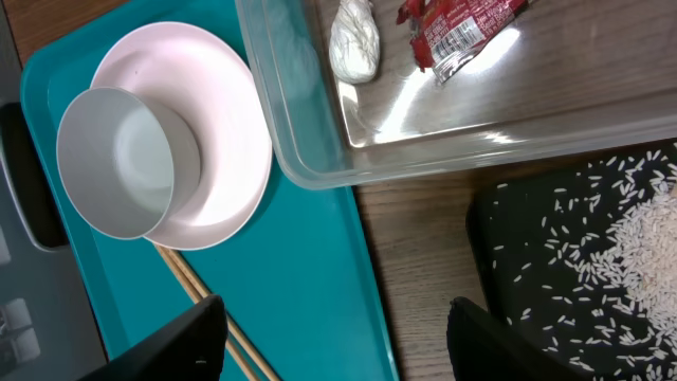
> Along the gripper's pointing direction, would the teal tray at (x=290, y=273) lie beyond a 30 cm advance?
no
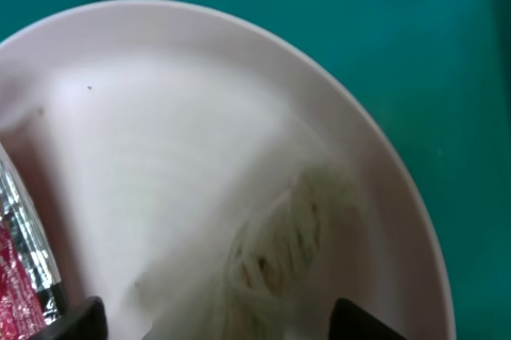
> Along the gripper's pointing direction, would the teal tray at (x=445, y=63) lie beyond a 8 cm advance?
no
